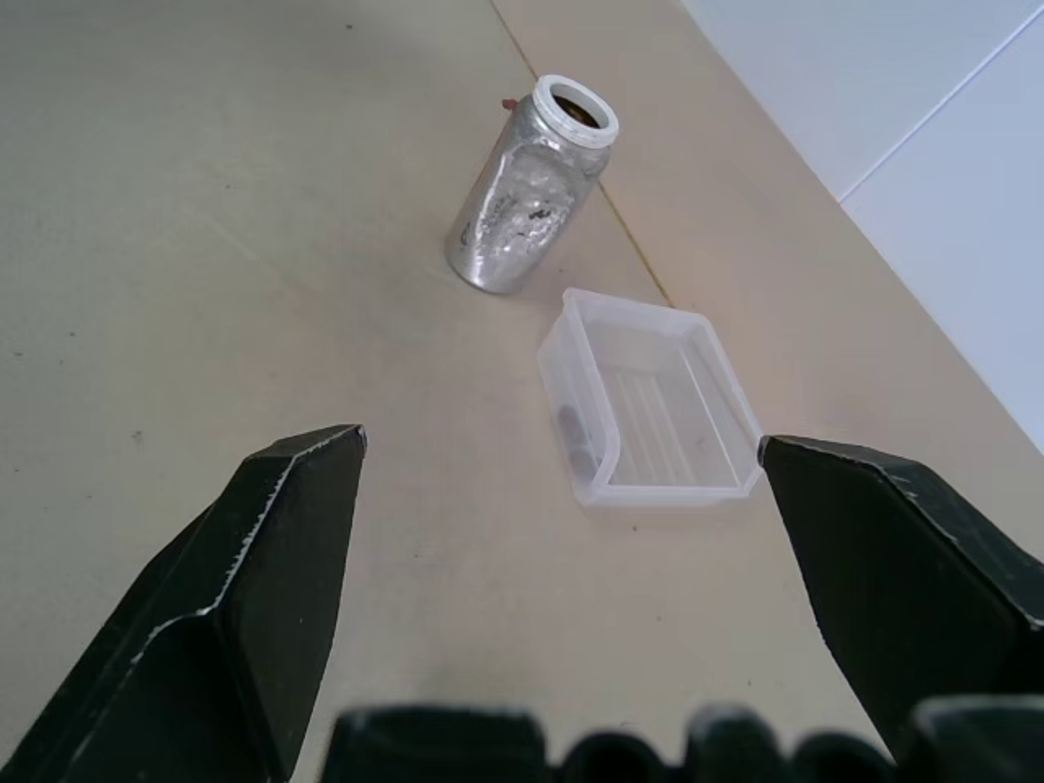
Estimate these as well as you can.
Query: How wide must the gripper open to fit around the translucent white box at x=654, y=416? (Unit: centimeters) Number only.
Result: 10.2
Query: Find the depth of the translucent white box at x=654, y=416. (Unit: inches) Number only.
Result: 13.9
